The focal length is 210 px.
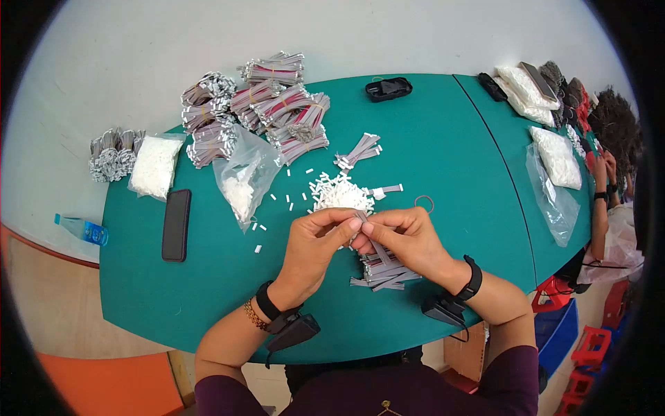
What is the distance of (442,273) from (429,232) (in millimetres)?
55

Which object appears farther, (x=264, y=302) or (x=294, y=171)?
(x=294, y=171)

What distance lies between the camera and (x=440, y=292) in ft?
0.811

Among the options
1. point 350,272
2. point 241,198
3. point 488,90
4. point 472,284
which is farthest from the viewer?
point 488,90

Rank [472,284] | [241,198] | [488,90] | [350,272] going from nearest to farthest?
[472,284] → [350,272] → [241,198] → [488,90]

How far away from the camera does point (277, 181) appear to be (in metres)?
0.396

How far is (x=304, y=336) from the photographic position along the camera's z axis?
0.693ft

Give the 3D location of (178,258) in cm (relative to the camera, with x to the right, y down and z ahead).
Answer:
(-30.7, 11.7, 35.6)

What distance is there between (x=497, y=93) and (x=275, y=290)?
29.36 inches

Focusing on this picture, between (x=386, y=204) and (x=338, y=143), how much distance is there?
0.487 ft

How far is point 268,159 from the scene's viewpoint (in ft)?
1.058

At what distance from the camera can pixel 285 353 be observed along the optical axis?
30.5cm

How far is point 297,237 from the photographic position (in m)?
0.247

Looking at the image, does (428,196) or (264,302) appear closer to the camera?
(264,302)

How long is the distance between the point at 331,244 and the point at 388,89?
385mm

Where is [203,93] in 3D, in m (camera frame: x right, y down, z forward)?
(-0.264, -0.236, 0.364)

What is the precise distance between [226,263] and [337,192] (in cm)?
23.9

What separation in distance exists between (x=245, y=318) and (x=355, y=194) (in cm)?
26.1

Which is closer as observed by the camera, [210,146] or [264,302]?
[264,302]

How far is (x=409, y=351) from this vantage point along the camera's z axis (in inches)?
16.42

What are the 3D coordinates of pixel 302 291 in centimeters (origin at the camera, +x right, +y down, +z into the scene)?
(-2.6, 10.4, 23.3)

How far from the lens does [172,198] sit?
0.402 m

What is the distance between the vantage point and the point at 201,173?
0.416 meters
